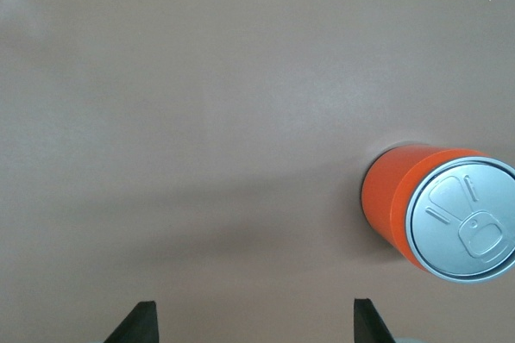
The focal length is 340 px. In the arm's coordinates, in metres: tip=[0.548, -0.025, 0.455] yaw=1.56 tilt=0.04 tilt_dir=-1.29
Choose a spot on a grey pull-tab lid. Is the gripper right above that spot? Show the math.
Grey pull-tab lid: pixel (472, 209)
Spot straight below the gripper: (279, 183)
Gap right in the image ~ 0.248 m
Gap up in the image ~ -0.011 m
Image right, in the arm's axes = (cos(yaw), sin(yaw)) = (cos(1.56), sin(1.56)) = (0.011, 1.000)
Image up, in the arm's axes = (-sin(yaw), cos(yaw)) = (-1.000, 0.011)
Move = gap right * image right + gap up * image up = 0.248 * (0.011, 1.000) + (-0.011) * (-1.000, 0.011) = (0.014, 0.248) m
New position = tip + move = (0.548, -0.025) + (0.014, 0.248) = (0.562, 0.223) m
Distance to move = sqrt(0.014**2 + 0.248**2) = 0.248 m
Lined up (within 0.02 m)? 0.248 >= 0.02, so no
